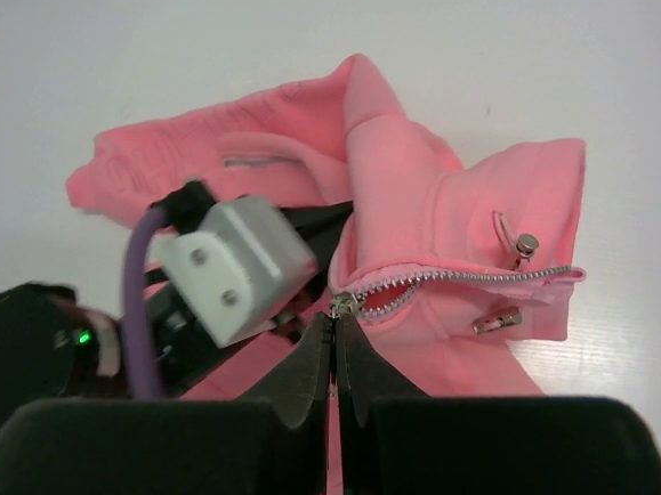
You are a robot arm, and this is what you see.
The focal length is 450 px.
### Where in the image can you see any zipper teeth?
<470, 275>

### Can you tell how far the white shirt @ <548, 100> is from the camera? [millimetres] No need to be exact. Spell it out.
not in frame

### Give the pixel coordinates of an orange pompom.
not in view

